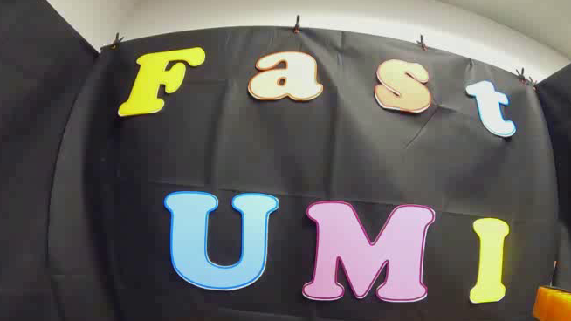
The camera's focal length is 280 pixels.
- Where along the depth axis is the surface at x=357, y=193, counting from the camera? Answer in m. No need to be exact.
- About 0.74 meters.
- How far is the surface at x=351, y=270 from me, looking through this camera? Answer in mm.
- About 674 millimeters.
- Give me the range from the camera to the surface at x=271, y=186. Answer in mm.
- About 758 millimeters.
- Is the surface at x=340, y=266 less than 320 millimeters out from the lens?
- No.
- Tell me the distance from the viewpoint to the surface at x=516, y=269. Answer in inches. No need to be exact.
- About 25 inches.
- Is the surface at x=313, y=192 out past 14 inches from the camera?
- Yes.
